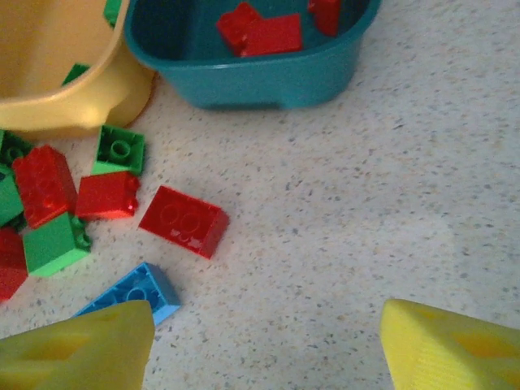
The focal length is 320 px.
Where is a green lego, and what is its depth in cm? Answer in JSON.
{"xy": [119, 145], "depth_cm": 23.7}
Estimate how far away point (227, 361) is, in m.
0.187
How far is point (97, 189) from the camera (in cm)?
23.0
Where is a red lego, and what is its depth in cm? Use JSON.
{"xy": [190, 223], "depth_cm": 19.9}
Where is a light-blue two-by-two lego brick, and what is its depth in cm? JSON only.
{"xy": [145, 282], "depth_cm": 20.0}
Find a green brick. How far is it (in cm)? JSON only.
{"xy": [60, 243], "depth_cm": 22.0}
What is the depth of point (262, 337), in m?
0.188
